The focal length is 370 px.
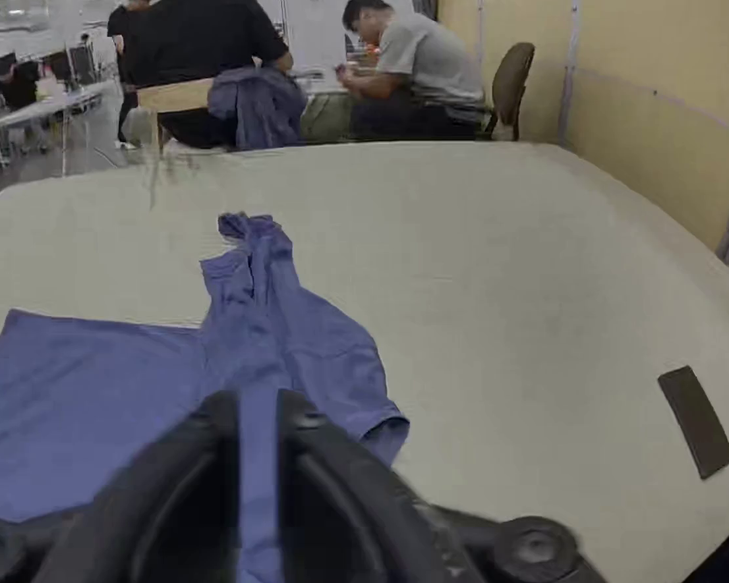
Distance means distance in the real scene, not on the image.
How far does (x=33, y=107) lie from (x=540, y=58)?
249.0 cm

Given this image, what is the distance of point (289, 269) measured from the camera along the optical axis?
0.553 m

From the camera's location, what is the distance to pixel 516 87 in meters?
1.297

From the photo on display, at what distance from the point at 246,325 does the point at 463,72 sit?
4.543 feet

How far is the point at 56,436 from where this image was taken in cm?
30.0

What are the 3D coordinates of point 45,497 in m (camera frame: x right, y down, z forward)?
(-0.292, 0.228, 0.245)

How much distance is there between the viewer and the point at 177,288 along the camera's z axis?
1.709ft

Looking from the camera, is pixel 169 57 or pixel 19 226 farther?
pixel 169 57

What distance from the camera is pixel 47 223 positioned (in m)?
0.654

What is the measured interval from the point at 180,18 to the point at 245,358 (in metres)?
1.068

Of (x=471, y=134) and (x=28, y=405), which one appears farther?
(x=471, y=134)

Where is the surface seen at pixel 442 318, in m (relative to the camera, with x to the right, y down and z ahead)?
(0.106, 0.037, 0.505)

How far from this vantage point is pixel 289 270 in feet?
1.800

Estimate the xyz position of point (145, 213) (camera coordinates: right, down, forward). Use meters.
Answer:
(-0.477, -0.166, 0.707)

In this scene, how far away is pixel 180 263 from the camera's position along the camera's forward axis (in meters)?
0.569

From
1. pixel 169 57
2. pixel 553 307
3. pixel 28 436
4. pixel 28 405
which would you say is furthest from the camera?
pixel 169 57

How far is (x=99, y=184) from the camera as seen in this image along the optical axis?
83.4cm

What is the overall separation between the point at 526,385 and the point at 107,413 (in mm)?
479

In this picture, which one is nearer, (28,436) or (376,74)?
(28,436)

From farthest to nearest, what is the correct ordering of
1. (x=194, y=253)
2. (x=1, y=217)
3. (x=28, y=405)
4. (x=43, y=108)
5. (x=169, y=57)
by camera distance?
(x=43, y=108), (x=169, y=57), (x=1, y=217), (x=194, y=253), (x=28, y=405)

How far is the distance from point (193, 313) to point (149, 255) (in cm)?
19.4

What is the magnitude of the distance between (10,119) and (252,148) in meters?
1.177

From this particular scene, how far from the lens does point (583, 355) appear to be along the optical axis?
453 millimetres
